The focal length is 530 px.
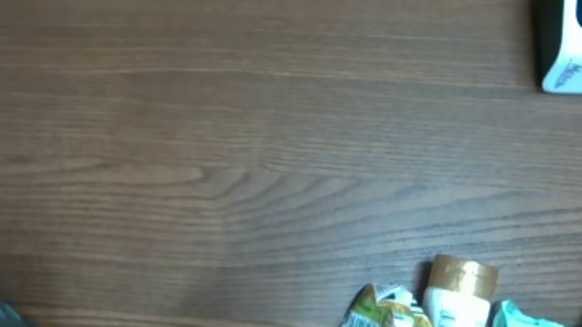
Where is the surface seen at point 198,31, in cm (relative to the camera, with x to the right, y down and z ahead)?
(-8.2, -11.6, 48.6)

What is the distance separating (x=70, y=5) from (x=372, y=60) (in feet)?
0.91

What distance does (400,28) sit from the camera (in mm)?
481

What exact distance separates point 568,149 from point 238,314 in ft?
1.02

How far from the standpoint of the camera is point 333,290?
0.41 metres

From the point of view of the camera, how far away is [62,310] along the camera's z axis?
0.42 meters

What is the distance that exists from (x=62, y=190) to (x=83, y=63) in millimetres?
115

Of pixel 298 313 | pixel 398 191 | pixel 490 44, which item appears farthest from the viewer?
pixel 490 44

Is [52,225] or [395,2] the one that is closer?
[52,225]

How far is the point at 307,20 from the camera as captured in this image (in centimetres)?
48.6

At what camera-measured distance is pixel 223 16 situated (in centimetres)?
49.0

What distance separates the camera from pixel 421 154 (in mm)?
444

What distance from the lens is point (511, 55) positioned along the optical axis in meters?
0.47

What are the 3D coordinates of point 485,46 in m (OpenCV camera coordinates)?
(0.176, -0.105, 0.473)

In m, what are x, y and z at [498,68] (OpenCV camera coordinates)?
(0.185, -0.084, 0.465)

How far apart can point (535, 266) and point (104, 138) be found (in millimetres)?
376

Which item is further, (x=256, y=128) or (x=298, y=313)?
(x=256, y=128)

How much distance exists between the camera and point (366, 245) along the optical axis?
0.42m

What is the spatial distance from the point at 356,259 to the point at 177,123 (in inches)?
7.53

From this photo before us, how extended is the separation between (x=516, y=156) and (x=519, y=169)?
12 mm

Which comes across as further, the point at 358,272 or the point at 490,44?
the point at 490,44

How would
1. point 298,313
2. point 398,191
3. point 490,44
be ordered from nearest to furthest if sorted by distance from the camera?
point 298,313, point 398,191, point 490,44

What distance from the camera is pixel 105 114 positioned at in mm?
466
